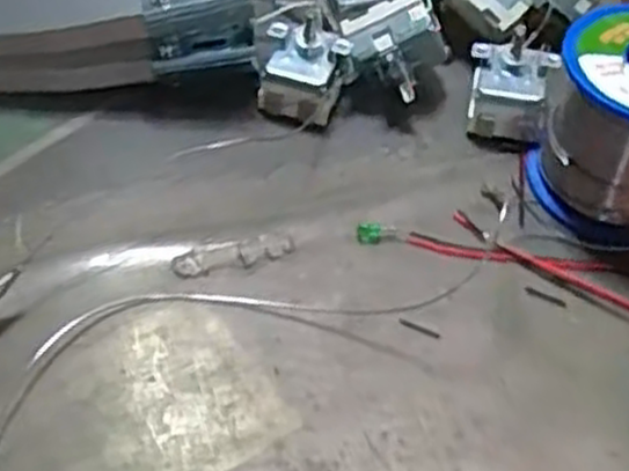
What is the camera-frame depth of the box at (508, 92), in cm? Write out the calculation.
Opposite edges: (512, 44), (512, 141)
Physical size across the view ≈ 4.0 cm
Size in the image = 141 − 44 = 97 px
Focal length ≈ 920 px
Depth = focal length × physical size ÷ size in the image = 920 × 4.0 ÷ 97 = 37.9 cm
